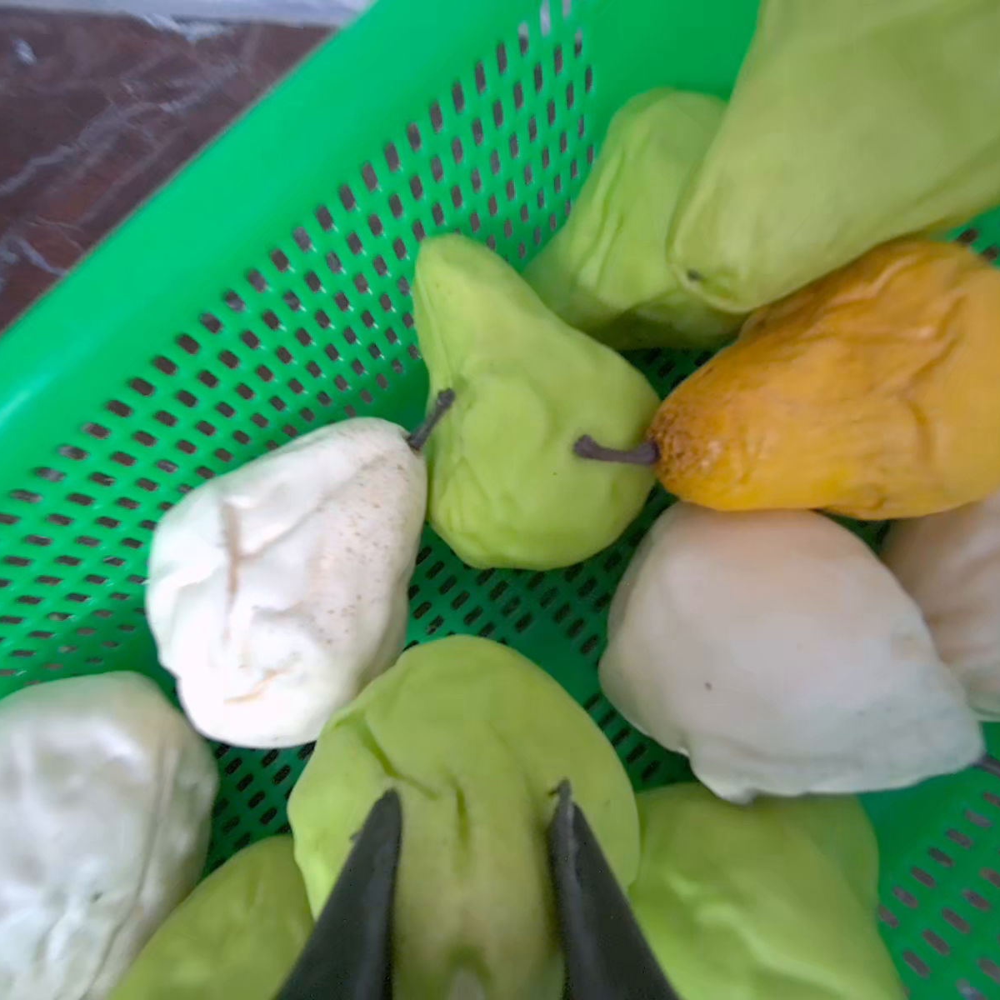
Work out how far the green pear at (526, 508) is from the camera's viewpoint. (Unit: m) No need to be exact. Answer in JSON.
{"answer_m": 0.14}
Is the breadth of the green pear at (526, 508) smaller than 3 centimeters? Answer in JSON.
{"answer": false}
